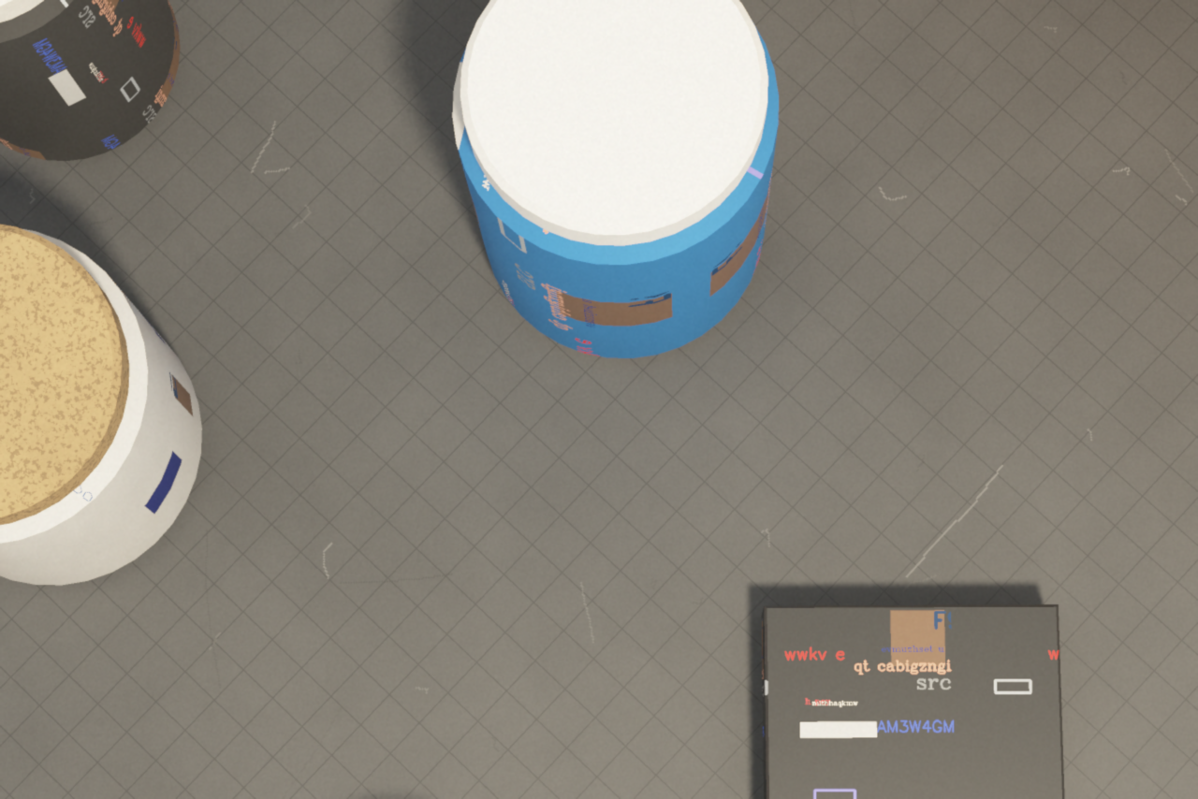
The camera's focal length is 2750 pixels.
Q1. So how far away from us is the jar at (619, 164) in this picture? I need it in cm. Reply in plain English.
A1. I'd estimate 70.8 centimetres.

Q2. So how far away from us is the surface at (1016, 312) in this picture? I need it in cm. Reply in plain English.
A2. I'd estimate 84.6 centimetres.

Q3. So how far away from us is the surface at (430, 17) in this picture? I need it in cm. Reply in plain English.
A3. I'd estimate 87.0 centimetres.

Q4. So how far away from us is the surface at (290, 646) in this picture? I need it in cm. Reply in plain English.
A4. I'd estimate 83.3 centimetres.

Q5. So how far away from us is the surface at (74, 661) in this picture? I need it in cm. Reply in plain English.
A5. I'd estimate 83.4 centimetres.

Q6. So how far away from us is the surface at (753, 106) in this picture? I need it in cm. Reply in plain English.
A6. I'd estimate 71.0 centimetres.

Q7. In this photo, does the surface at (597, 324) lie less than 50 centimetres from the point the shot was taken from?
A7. No

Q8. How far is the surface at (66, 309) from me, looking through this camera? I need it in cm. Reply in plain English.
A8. About 73.7 centimetres.

